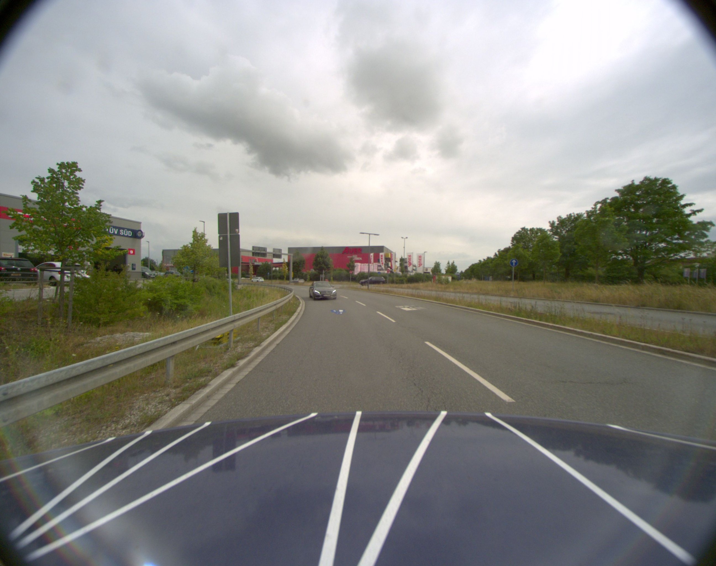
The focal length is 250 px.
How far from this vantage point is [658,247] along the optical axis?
2371cm

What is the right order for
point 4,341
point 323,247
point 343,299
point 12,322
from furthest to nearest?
1. point 323,247
2. point 343,299
3. point 12,322
4. point 4,341

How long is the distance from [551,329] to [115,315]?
1469 cm

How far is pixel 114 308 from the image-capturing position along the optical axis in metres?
9.03

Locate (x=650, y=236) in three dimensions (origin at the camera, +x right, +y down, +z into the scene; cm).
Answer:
(2743, -462, 2368)

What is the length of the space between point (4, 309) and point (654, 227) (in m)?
41.6

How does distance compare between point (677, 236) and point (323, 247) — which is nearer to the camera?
point (677, 236)

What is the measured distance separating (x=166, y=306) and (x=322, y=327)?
10586 mm

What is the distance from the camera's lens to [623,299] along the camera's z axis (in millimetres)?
11994

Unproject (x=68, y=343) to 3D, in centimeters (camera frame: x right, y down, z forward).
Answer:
(-853, 167, 736)

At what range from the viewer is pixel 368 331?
8233 mm

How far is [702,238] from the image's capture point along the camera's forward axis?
75.4 feet

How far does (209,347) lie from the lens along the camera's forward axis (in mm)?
4620

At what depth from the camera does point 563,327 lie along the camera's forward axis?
7255 mm

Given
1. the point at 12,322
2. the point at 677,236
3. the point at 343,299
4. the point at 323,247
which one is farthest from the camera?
the point at 323,247

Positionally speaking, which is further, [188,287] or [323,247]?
[323,247]

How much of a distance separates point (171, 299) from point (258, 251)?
38.1 m

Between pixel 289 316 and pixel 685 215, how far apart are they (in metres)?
37.8

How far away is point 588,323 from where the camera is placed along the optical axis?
24.5 ft

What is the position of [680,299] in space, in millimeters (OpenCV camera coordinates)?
(14234, 589, 11140)

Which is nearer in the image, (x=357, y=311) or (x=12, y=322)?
(x=12, y=322)

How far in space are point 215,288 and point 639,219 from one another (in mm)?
44290

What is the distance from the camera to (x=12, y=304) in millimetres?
7105
